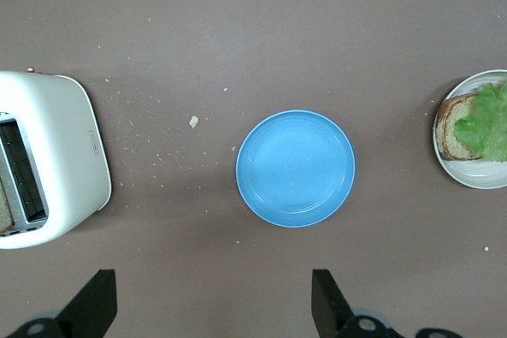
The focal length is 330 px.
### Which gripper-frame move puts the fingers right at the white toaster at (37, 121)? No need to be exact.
Should be 23 centimetres left, 8 centimetres up and 24 centimetres forward.

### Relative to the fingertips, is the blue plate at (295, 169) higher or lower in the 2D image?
The blue plate at (295, 169) is higher in the 2D image.

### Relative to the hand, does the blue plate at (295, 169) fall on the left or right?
The blue plate at (295, 169)? right.

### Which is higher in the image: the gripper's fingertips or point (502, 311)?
The gripper's fingertips are higher in the image.

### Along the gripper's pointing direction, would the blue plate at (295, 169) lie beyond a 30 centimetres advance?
Yes.

